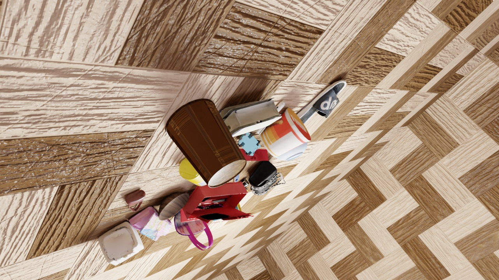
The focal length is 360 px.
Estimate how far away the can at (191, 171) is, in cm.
102.5
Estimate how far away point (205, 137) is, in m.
0.749
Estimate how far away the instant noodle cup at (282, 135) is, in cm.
113.5
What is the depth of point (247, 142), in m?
1.107
